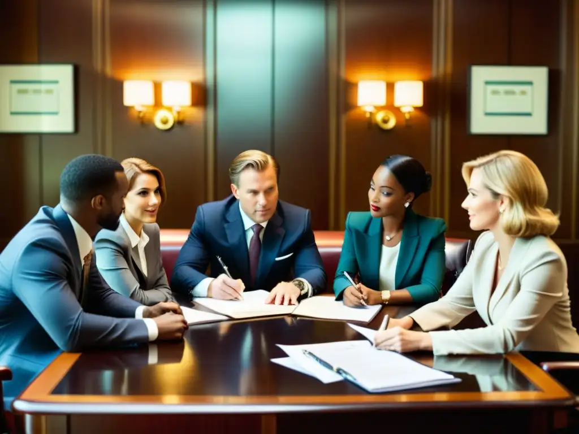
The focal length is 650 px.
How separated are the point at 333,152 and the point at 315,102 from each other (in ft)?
1.62

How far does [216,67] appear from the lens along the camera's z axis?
6.04 m

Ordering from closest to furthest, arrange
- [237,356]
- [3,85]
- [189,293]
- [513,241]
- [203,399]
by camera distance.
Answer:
[203,399]
[237,356]
[513,241]
[189,293]
[3,85]

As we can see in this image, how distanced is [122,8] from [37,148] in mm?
1512

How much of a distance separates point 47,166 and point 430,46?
3712 millimetres

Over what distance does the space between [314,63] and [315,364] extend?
463 centimetres

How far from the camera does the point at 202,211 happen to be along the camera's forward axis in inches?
133

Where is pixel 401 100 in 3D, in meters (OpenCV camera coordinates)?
(1.00, -1.04, 5.83)

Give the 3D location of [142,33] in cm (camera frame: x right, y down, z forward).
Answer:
(-136, -169, 602)

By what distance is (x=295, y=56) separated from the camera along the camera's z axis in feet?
19.9

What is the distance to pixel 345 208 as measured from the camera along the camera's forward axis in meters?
6.15

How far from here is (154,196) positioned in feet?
9.75

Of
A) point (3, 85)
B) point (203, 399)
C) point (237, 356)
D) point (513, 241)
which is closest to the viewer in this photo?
point (203, 399)

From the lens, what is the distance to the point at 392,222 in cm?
312

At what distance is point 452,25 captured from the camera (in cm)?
598

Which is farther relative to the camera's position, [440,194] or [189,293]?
[440,194]

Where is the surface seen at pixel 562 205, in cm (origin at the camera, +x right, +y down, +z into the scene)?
(255, -10, 612)

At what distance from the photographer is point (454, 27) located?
236 inches

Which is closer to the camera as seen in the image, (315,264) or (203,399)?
(203,399)

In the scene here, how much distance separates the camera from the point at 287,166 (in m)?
6.12

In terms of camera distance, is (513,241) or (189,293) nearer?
(513,241)

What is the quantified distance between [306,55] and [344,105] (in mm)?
578

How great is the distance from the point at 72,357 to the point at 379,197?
5.34 feet
